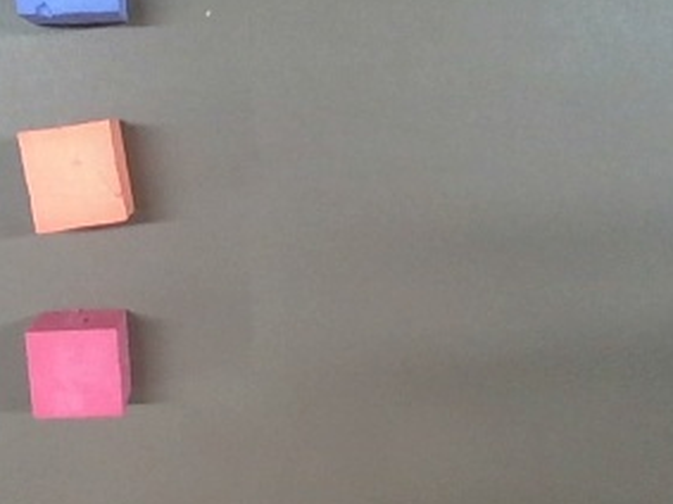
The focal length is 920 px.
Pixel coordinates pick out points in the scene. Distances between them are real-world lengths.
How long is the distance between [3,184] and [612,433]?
1.554ft

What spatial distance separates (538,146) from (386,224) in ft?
0.380

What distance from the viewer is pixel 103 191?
1.844ft

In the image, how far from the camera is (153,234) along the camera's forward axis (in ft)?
2.073

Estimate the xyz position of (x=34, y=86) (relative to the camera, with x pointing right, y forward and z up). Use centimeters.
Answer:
(-20.2, 60.7, 11.0)

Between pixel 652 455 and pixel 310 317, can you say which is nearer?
pixel 310 317

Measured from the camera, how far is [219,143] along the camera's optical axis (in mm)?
629

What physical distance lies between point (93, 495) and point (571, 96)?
439 millimetres

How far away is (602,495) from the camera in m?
0.705

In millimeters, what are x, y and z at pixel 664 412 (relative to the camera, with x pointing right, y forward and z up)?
(239, 700, -120)

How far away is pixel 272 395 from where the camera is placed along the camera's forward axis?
65.9 centimetres

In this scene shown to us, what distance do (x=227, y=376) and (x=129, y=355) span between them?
7.1cm

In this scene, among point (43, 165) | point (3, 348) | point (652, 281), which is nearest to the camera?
point (43, 165)

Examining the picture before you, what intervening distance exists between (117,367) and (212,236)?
11.6 centimetres

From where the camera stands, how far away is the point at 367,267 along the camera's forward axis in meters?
0.655

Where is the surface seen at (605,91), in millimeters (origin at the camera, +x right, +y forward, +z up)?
(179, 660, 107)

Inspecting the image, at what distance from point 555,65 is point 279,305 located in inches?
9.69

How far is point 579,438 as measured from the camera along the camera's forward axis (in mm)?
695

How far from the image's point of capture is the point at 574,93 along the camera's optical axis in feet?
2.155

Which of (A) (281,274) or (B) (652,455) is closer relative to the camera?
(A) (281,274)

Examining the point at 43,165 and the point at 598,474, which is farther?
the point at 598,474

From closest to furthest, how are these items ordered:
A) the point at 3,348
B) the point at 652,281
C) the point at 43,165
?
the point at 43,165, the point at 3,348, the point at 652,281

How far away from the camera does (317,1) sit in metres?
0.625
